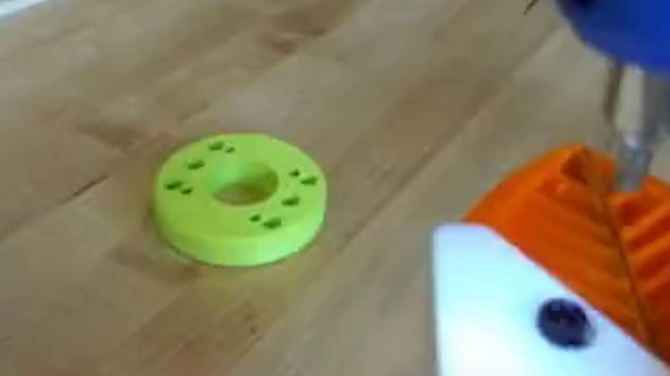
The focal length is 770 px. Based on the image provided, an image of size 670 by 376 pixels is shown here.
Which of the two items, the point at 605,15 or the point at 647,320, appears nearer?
the point at 605,15

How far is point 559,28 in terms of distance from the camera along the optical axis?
62.7 centimetres

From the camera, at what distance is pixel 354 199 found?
1.450 feet

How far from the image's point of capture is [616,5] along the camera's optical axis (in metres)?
0.084

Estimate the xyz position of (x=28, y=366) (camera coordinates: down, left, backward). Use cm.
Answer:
(7.6, 13.1, -34.7)

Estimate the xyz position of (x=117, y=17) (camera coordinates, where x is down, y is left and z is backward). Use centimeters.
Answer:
(-12.8, 16.2, -58.4)

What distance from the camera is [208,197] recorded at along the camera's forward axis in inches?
15.87

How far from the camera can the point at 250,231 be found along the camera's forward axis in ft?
1.267

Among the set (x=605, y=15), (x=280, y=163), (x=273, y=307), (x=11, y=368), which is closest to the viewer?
(x=605, y=15)

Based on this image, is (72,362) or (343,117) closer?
(72,362)

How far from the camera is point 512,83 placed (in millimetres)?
553

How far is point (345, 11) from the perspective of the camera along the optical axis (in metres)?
0.621

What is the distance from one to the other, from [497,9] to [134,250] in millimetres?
386

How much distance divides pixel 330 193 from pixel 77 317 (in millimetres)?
150

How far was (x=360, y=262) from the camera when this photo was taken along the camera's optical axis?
404mm

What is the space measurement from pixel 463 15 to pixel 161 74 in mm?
255

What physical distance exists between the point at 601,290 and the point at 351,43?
0.476 meters

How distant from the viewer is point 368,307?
1.253 feet

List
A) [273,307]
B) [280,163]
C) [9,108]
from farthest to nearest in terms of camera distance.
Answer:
[9,108]
[280,163]
[273,307]

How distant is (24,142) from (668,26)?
44.0 cm

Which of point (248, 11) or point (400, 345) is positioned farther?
point (248, 11)

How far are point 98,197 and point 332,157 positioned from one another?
13.6 cm

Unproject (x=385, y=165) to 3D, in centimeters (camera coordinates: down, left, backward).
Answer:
(-1.4, -3.1, -46.8)
